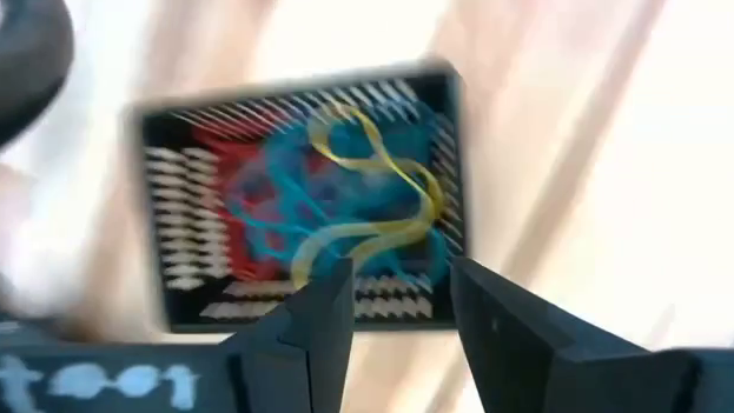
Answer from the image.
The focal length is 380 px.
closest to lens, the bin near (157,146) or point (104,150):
the bin near (157,146)
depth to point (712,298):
191 millimeters
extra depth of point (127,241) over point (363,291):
54 millimeters
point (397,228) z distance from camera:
204 millimeters
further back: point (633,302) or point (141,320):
point (141,320)
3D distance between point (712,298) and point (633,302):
37 millimeters
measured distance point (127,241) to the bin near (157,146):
98 millimeters
